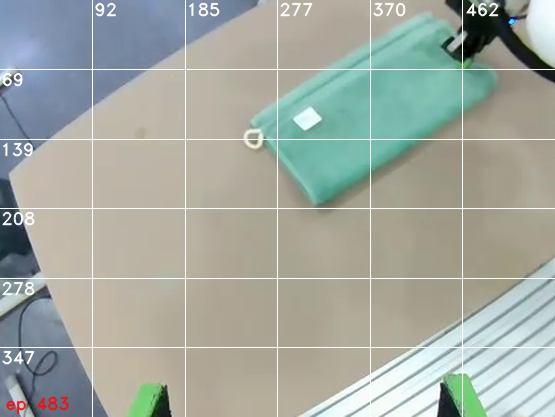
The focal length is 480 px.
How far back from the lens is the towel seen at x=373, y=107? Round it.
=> ~0.71 m
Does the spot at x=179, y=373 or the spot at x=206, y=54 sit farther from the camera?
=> the spot at x=206, y=54
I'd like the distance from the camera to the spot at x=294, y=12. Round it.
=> ~0.77 m
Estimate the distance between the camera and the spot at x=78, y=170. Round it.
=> ~0.76 m
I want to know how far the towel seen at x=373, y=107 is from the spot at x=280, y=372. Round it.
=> ~0.41 m
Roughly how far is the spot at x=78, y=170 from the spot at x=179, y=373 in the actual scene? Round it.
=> ~0.37 m
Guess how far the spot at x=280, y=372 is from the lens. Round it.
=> ~0.63 m
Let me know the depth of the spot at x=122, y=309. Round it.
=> ~0.69 m
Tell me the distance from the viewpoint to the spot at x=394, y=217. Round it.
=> ~0.66 m
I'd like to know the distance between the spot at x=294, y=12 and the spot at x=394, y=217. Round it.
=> ~0.39 m
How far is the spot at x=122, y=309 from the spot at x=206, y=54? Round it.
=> ~0.43 m
